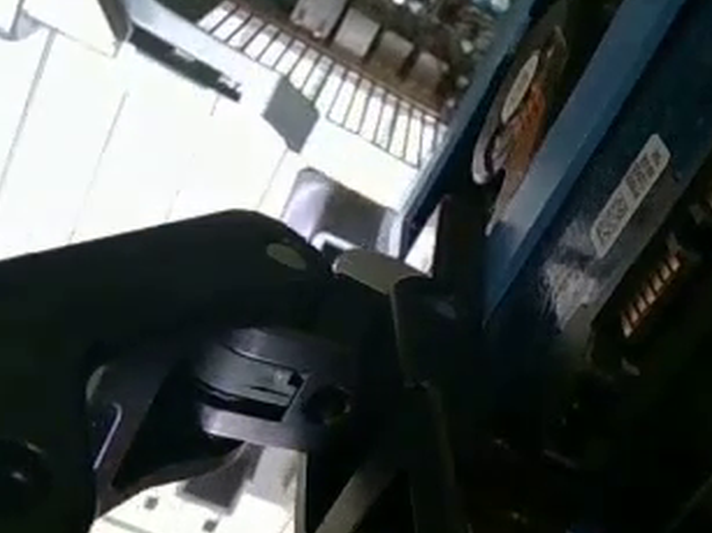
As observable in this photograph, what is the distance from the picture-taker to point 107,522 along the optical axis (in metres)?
0.62

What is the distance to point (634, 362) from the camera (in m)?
0.10

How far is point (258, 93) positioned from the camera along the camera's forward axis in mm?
313

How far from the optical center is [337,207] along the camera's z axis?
476 mm

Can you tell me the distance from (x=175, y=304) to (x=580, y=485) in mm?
51

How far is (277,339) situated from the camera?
10.7 cm

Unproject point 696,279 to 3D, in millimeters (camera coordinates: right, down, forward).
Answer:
(37, 1, 96)

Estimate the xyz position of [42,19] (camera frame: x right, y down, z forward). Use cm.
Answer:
(-9.4, -7.5, 30.3)

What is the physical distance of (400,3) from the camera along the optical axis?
421 millimetres

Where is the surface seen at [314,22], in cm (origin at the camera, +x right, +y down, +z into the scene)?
(-1.6, -10.4, 40.8)

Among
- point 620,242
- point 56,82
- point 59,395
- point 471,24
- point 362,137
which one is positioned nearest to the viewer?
point 59,395

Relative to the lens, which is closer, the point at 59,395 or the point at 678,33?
the point at 59,395

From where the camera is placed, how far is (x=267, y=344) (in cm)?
10.7

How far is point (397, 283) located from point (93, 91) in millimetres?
391

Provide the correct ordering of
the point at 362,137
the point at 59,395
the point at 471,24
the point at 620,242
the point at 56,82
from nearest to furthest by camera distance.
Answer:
the point at 59,395, the point at 620,242, the point at 362,137, the point at 471,24, the point at 56,82

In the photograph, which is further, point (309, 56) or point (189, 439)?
point (309, 56)

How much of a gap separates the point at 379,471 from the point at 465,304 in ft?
0.12

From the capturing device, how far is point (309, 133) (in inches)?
11.86

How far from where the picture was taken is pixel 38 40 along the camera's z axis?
1.552ft

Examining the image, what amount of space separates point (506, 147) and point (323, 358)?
0.07 m

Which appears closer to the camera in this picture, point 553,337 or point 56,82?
point 553,337

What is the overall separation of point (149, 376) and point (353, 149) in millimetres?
211
